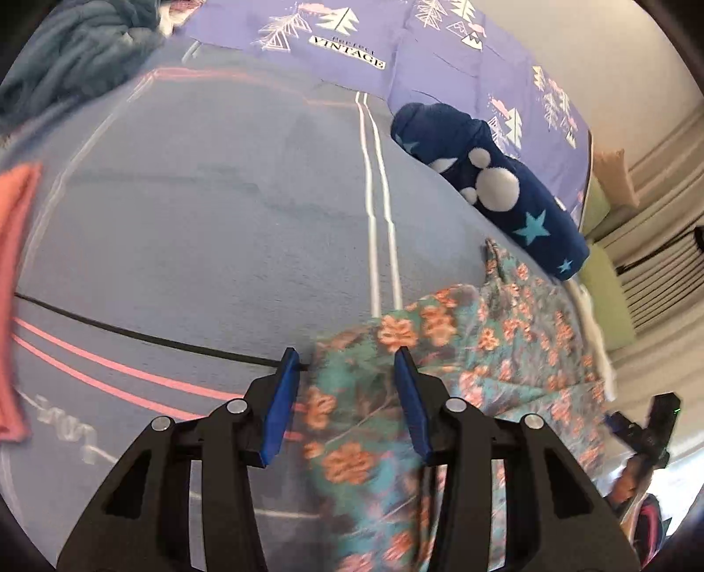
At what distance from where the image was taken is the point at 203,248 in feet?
0.444

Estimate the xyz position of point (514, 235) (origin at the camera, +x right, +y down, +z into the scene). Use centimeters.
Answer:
(22.6, -7.0, 31.6)

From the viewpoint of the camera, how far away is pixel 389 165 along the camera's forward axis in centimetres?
21.2

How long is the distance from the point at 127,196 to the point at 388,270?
0.191m

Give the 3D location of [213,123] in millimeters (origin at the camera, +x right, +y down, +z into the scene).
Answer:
(-118, -142, 184)

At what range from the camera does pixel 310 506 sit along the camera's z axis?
0.086 metres

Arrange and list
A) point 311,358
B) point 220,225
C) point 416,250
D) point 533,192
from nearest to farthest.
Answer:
point 311,358
point 220,225
point 416,250
point 533,192

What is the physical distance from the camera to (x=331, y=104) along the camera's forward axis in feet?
0.878

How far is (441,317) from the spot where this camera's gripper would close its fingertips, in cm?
5.1

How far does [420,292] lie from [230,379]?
112mm

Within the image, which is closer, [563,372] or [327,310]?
[327,310]

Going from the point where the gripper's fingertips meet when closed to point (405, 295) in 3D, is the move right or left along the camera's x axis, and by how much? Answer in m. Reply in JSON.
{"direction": "right", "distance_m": 0.032}

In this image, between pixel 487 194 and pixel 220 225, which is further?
pixel 487 194

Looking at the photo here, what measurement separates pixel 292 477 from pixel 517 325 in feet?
0.612

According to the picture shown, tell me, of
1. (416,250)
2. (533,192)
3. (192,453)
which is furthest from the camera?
(533,192)

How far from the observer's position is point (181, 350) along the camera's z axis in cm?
11.0

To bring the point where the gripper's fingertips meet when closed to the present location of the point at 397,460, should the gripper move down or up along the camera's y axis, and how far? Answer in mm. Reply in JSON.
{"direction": "down", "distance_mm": 36}

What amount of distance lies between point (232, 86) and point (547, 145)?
997 millimetres

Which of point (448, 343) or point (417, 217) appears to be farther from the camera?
point (417, 217)

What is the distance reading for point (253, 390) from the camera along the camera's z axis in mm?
87

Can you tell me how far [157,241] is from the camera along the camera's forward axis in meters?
0.131

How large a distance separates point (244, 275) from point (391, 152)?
0.181 m

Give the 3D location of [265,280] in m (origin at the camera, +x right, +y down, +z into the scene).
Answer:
(-0.043, -0.003, 0.135)

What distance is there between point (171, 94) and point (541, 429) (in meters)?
0.389

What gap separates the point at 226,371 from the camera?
0.111 metres

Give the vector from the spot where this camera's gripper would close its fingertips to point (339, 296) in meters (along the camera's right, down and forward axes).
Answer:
(-0.004, -0.030, 0.009)

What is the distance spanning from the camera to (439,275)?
0.167 m
